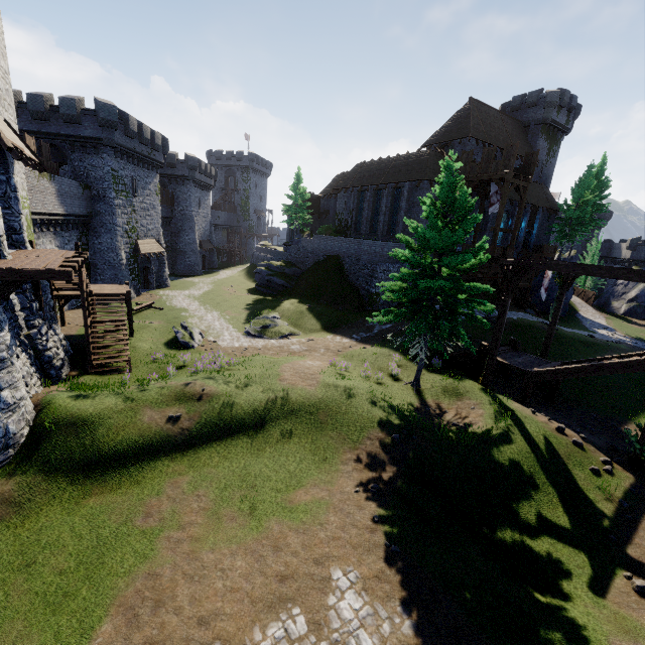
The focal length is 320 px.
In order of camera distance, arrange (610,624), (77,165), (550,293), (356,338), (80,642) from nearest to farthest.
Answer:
(80,642)
(610,624)
(356,338)
(77,165)
(550,293)

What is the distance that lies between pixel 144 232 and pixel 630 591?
41887mm

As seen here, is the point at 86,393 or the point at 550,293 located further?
the point at 550,293

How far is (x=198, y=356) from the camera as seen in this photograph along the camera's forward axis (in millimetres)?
20094

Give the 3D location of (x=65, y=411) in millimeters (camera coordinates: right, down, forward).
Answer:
(-8733, 3025, 10938)

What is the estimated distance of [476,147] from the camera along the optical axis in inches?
1476

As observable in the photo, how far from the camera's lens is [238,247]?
69688 mm

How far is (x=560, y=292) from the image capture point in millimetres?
18531

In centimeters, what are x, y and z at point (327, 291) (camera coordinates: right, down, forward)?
(48, -323, 3388)

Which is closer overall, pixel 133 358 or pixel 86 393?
pixel 86 393

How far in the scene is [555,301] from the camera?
1870cm

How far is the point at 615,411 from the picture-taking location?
59.8 feet

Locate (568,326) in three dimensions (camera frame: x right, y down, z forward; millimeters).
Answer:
(29178, 418, 38188)

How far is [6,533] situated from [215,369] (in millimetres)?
8768

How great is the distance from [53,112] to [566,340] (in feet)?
157

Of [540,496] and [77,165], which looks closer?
[540,496]

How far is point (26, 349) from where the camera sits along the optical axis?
527 inches

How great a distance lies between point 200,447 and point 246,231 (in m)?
65.8

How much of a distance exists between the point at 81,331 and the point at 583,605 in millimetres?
26949

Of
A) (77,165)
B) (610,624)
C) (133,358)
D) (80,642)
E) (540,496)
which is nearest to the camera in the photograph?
(80,642)

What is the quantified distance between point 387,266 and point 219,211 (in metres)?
46.8

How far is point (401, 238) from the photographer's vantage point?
15.5 meters

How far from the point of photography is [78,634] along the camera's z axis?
6418 mm
